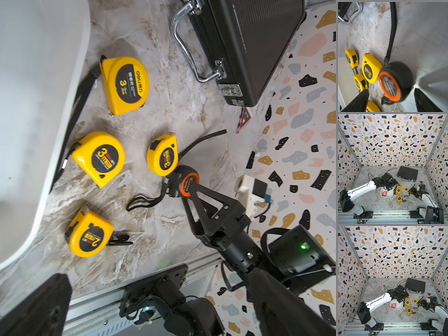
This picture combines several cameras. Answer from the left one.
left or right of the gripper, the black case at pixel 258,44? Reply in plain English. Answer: To line up with the black case at pixel 258,44, the gripper must shift right.
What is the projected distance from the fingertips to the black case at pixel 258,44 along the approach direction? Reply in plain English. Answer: For the fingertips to be even with the black case at pixel 258,44, the arm must advance 0.28 m.
